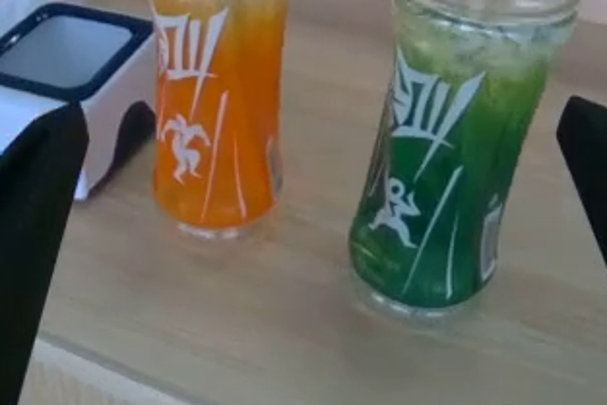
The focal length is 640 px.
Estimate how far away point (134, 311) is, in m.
0.306
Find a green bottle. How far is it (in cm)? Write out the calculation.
Location: (458, 88)
Opposite edges: (395, 23), (550, 72)
Size in the image = √((550 − 395)² + (72 − 23)²) = 163 px
True size ≈ 5.9 cm
Depth = focal length × true size / size in the image = 640 × 5.9 / 163 = 23.2 cm
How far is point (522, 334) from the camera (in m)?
0.308
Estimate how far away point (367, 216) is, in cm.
28.8
